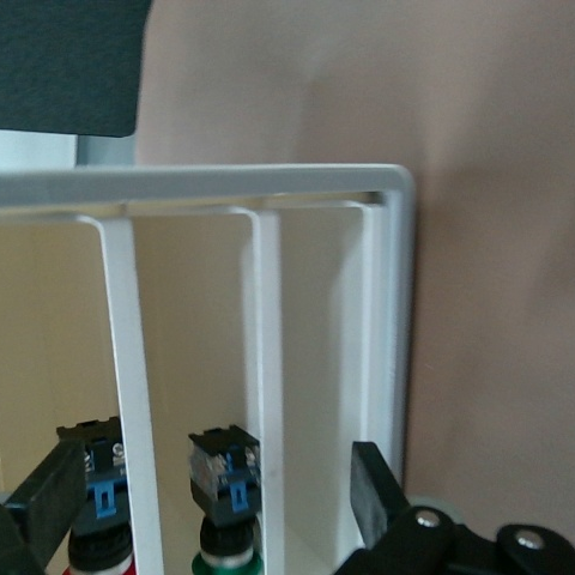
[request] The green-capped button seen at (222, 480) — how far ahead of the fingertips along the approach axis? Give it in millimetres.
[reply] about 66 mm
